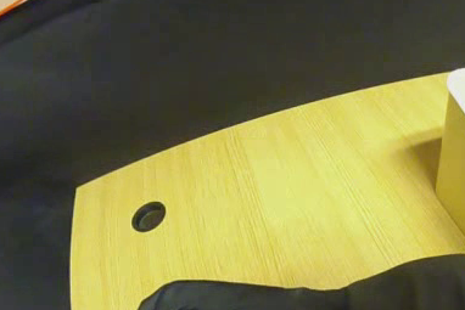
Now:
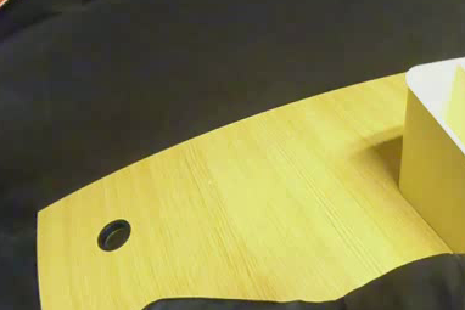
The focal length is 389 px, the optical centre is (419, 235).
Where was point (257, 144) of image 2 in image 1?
[298, 136]
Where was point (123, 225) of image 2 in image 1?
[159, 207]
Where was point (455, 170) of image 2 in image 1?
out of view
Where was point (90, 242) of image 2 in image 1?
[125, 221]
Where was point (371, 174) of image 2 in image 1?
[408, 174]
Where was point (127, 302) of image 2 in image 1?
[154, 281]
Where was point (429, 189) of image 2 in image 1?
[464, 194]
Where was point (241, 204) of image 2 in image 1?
[276, 196]
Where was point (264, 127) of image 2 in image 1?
[307, 119]
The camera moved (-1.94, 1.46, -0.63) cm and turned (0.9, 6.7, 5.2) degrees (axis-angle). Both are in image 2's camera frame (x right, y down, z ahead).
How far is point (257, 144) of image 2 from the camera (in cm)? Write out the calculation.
Match in image 1: (298, 136)
Lens distortion: too large to triangulate
Depth by eye: about 57.9 cm
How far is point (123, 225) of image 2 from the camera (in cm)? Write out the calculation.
Match in image 1: (159, 207)
Lens distortion: too large to triangulate
Depth by eye: about 45.6 cm
